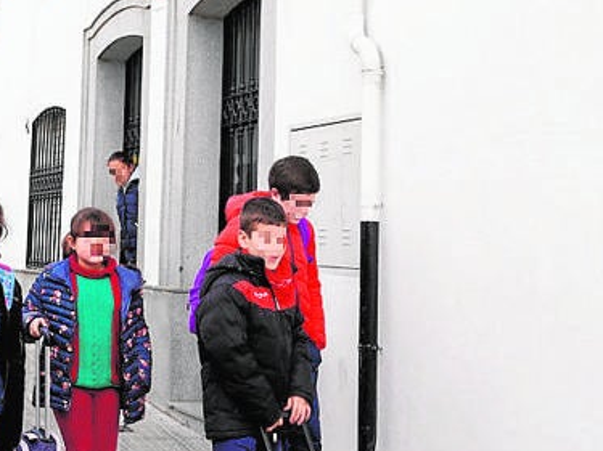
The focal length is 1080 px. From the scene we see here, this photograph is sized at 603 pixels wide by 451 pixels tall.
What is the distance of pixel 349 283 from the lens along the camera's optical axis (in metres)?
5.66

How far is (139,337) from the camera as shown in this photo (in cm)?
471

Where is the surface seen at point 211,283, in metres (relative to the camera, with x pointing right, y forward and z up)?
(-0.36, 4.18, -0.22)

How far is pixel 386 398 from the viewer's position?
539 centimetres

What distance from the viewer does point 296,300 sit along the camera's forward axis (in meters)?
4.65

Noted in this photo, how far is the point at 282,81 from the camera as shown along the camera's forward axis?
21.4 ft

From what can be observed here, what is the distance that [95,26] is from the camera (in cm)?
1008

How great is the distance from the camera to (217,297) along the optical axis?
411 centimetres

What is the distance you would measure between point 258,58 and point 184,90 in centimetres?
73

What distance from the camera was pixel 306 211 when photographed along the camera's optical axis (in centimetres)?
484

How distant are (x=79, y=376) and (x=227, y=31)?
403 cm

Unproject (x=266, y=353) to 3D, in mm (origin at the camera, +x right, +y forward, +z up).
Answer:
(-145, 4175, -490)

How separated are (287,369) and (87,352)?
0.97 meters

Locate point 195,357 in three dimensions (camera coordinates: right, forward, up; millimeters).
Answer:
(-796, 7963, -968)

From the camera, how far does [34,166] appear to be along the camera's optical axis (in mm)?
12133
